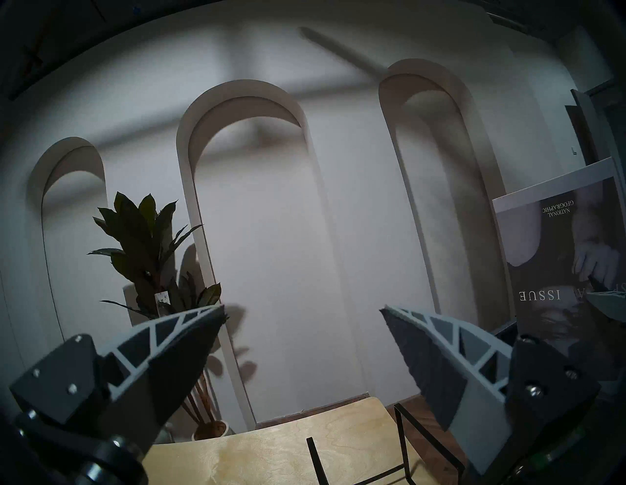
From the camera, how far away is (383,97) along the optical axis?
167.1 centimetres

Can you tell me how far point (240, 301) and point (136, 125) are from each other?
4.224ft

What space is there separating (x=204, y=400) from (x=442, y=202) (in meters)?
1.992

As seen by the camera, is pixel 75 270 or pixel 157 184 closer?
pixel 157 184

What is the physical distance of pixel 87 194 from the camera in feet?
4.687

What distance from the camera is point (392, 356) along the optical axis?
4.567 ft

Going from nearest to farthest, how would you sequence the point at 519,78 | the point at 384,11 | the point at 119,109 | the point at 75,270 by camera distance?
the point at 119,109
the point at 75,270
the point at 384,11
the point at 519,78

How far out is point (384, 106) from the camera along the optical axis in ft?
5.473

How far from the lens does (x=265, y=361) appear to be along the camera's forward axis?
1514 mm

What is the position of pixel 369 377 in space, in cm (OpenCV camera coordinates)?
(38.4, 85.6, 141.8)

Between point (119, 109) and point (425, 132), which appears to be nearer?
point (119, 109)

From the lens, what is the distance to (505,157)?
1535 millimetres

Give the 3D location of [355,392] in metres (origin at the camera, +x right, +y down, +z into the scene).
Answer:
(0.323, 1.039, 1.542)

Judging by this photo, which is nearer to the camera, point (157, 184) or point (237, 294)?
point (157, 184)

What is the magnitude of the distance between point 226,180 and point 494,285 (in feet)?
6.962

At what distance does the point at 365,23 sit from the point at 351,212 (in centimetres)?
144.7

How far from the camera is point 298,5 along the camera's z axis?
4.769ft

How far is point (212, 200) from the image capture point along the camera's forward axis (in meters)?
1.521

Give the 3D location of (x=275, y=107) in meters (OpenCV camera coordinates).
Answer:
(-0.231, -0.930, 1.585)

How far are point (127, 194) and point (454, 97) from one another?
2.441 meters

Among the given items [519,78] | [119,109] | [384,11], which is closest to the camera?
[119,109]

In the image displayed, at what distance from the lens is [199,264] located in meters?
1.306

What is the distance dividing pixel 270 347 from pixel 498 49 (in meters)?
3.152
